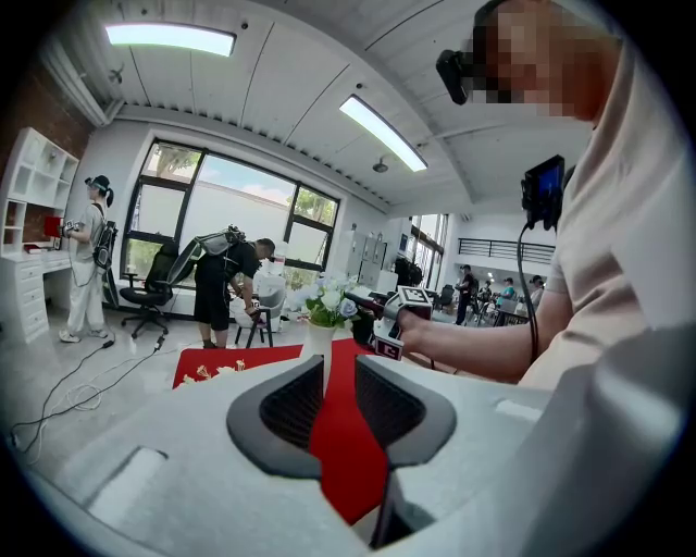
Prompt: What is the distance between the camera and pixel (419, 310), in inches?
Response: About 12.3 in from the camera.

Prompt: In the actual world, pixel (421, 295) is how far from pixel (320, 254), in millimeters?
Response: ~3187 mm

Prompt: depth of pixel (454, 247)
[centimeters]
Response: 436.6 cm from the camera.

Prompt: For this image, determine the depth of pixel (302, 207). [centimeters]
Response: Its depth is about 297.7 cm.

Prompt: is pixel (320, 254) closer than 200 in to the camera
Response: yep

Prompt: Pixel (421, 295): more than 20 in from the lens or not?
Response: nope

